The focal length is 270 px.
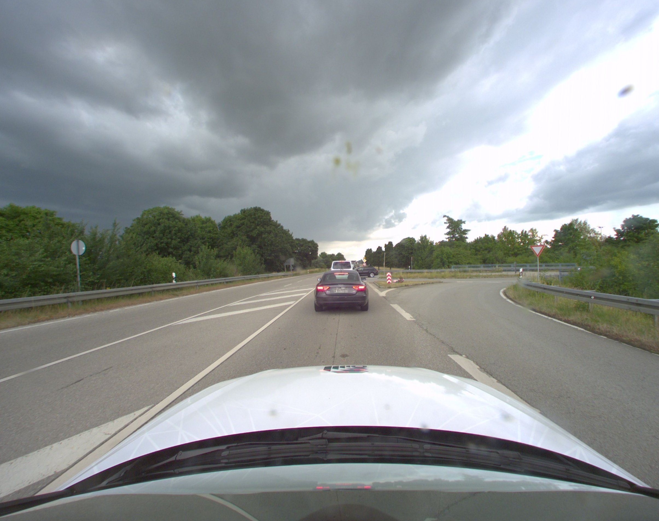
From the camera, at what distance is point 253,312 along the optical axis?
911 cm

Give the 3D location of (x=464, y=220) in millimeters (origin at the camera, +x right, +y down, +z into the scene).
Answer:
(24354, -7096, 46513)

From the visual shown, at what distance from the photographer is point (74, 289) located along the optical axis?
1064 cm

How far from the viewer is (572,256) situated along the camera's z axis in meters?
38.2

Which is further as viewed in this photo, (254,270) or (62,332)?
(254,270)

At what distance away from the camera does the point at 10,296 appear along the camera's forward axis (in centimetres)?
958

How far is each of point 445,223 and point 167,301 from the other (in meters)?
46.7

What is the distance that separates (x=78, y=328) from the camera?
7365 mm

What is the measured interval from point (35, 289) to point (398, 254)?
6841 centimetres

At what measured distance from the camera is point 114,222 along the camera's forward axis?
1349cm

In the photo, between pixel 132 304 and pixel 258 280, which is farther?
pixel 258 280

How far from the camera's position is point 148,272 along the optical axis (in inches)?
640

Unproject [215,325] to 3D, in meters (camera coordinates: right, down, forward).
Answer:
(-2.99, 1.70, 7.12)

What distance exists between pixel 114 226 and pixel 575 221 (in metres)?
68.5

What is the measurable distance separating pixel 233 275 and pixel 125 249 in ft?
42.2

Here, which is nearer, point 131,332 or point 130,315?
point 131,332

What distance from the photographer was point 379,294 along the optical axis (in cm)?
1377

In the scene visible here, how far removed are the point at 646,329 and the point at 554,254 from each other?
177ft

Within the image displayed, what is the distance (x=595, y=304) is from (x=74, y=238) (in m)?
18.6

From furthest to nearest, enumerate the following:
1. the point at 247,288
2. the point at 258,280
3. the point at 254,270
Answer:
the point at 254,270
the point at 258,280
the point at 247,288

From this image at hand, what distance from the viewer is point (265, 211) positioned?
154 ft

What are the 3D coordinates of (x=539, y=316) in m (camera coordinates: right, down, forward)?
(6.15, 1.61, 7.44)

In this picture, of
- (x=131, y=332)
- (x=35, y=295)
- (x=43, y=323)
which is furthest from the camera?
(x=35, y=295)
